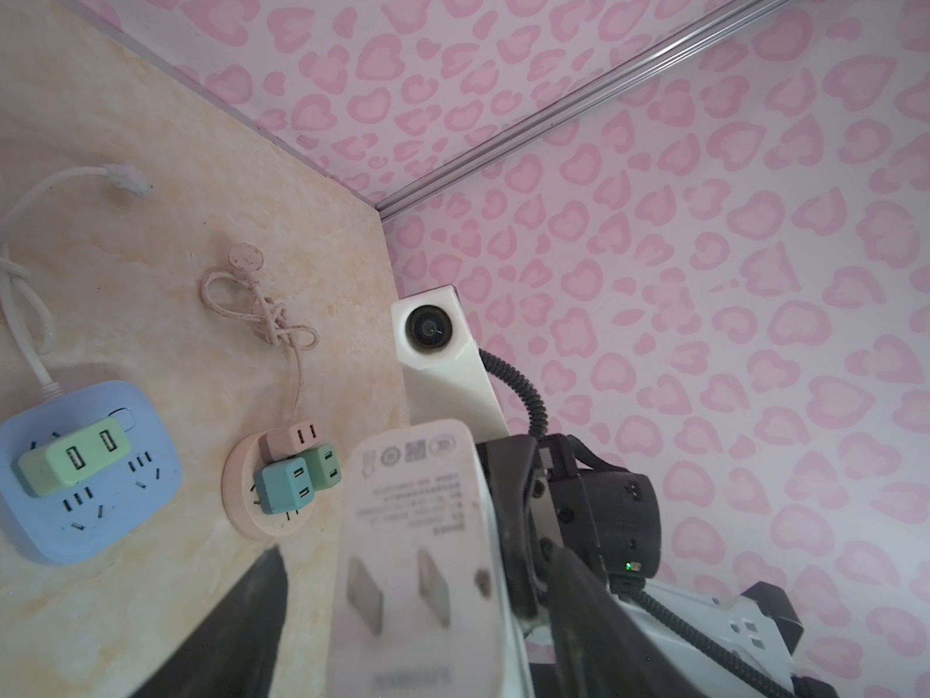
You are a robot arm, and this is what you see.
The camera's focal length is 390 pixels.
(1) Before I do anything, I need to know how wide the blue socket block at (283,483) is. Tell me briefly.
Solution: Around 5.0 centimetres, I'd say.
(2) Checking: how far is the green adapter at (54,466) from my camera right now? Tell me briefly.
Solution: About 21.4 centimetres from the camera.
